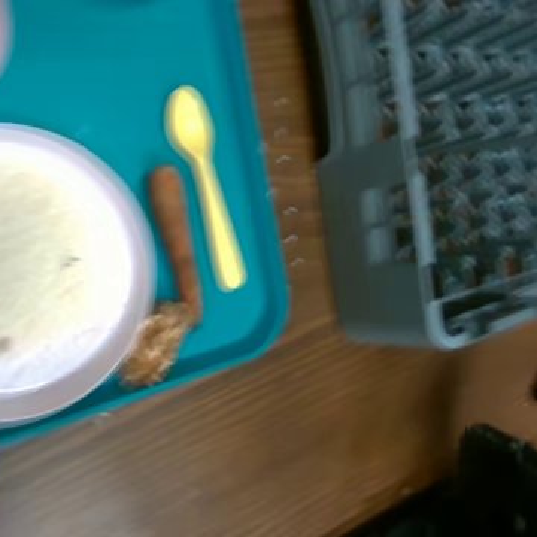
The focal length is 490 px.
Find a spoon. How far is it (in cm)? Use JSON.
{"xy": [188, 114], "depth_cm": 36.8}
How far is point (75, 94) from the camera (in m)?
0.340
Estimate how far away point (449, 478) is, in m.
0.519
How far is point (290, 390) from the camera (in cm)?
42.5
